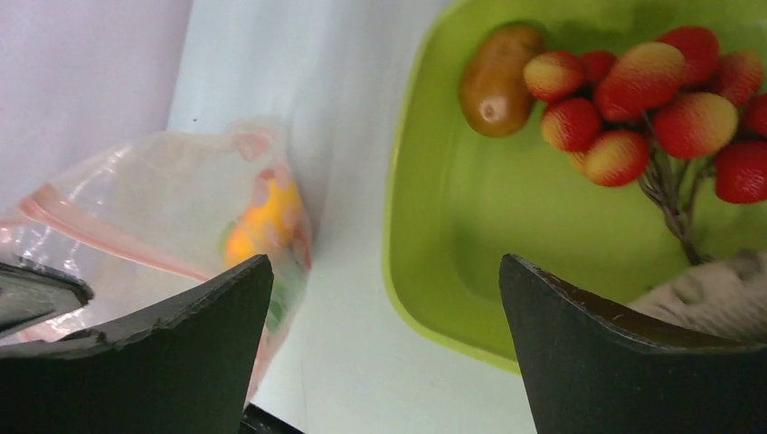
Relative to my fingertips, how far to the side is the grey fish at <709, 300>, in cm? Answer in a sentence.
Relative to the jaws, the side-to-side position of the grey fish at <709, 300> is 19.1 centimetres right.
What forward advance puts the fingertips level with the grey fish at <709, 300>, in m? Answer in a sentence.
Depth-wise, along the approach, the grey fish at <709, 300> lies in front of the fingers by 0.025 metres.
